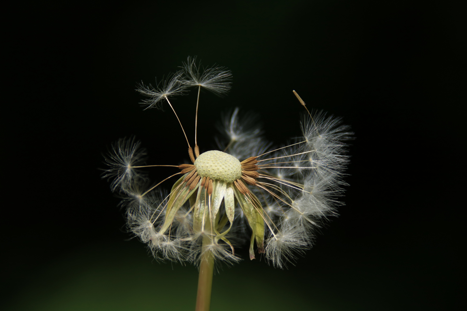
Longest visible extent of the green sepal at (249, 217), in cm? Number only.
1.5
Say how far the green sepal at (249, 217) is from the bumpy green dome at (218, 166). I need it in cm. Number only.
1.3
